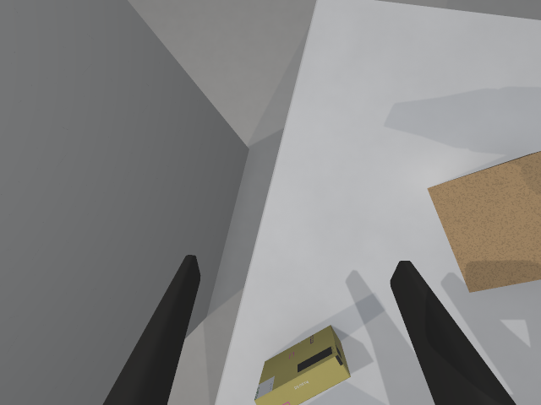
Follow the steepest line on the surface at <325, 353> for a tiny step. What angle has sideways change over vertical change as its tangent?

Approx. 0 deg.

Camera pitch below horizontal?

Approx. 82 deg.

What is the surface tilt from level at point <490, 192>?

Approx. 14 deg.

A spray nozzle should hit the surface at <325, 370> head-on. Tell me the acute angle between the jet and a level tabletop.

Approx. 90 deg.

